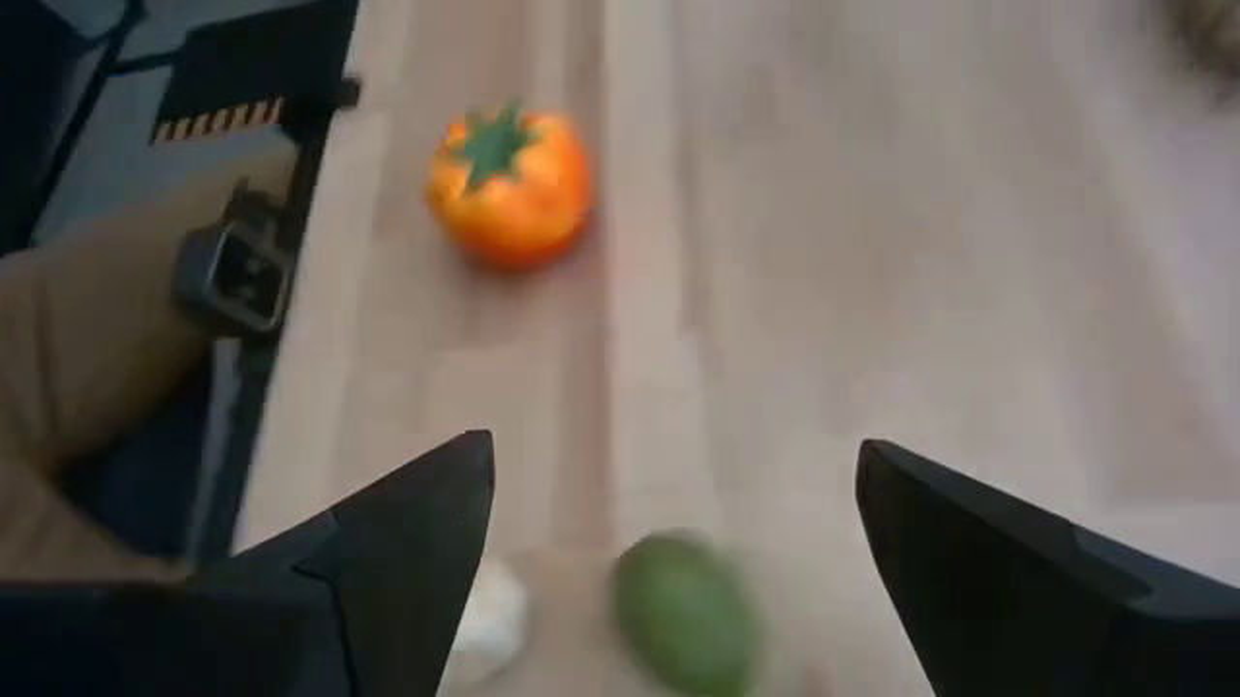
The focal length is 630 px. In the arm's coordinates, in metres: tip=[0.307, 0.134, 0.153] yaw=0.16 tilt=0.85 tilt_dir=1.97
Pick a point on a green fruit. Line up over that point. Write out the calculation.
Green fruit: pixel (686, 616)
Spot straight below the gripper: (755, 572)
Offset right in the image ≈ -0.020 m
Offset up in the image ≈ -0.018 m
Image right, in the arm's axes = (cos(yaw), sin(yaw)) = (cos(0.16), sin(0.16)) = (0.987, 0.159)
Image up, in the arm's axes = (-sin(yaw), cos(yaw)) = (-0.159, 0.987)
Move = offset right × image right + offset up × image up = -0.020 × (0.987, 0.159) + (-0.018) × (-0.159, 0.987) = (-0.017, -0.021) m
New position = tip + move = (0.307, 0.134) + (-0.017, -0.021) = (0.290, 0.113) m
Length of the move = √((-0.017)² + (-0.021)²) = 0.027 m
Lined up to begin with (within 0.02 m)? 0.027 ≥ 0.02, so no
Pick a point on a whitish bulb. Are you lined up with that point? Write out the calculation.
Whitish bulb: pixel (493, 628)
Spot straight below the gripper: (755, 572)
Offset right in the image ≈ -0.093 m
Offset up in the image ≈ -0.020 m
Image right, in the arm's axes = (cos(yaw), sin(yaw)) = (cos(0.16), sin(0.16)) = (0.987, 0.159)
Image up, in the arm's axes = (-sin(yaw), cos(yaw)) = (-0.159, 0.987)
Move = offset right × image right + offset up × image up = -0.093 × (0.987, 0.159) + (-0.020) × (-0.159, 0.987) = (-0.089, -0.035) m
New position = tip + move = (0.307, 0.134) + (-0.089, -0.035) = (0.218, 0.099) m
Length of the move = √((-0.089)² + (-0.035)²) = 0.096 m
Lined up (within 0.02 m)? 0.096 ≥ 0.02, so no
